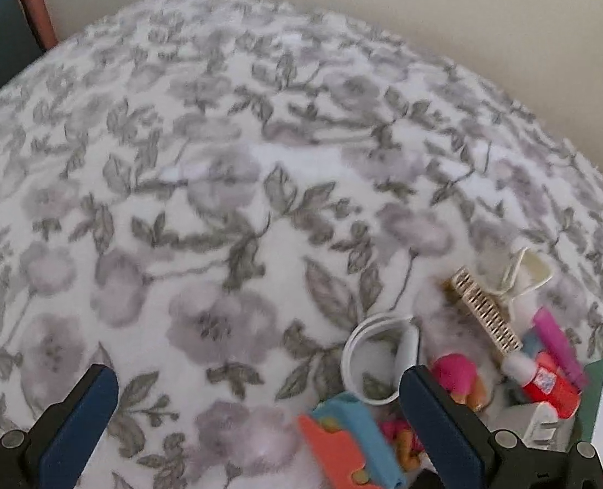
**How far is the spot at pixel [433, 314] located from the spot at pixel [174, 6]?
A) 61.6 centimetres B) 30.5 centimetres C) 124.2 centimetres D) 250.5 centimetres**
A)

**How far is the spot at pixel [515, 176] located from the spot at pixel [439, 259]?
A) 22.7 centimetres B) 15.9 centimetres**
B)

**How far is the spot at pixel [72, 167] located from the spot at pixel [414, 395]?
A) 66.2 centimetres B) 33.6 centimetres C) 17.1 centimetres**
B)

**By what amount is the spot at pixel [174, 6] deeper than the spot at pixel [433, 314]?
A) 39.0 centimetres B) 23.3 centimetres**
B)

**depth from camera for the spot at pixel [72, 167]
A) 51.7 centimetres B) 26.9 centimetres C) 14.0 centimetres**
B)

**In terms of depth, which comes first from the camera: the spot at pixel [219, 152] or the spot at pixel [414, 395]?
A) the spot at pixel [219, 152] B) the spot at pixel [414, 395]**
B)

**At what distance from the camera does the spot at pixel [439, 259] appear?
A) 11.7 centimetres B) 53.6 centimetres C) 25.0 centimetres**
C)

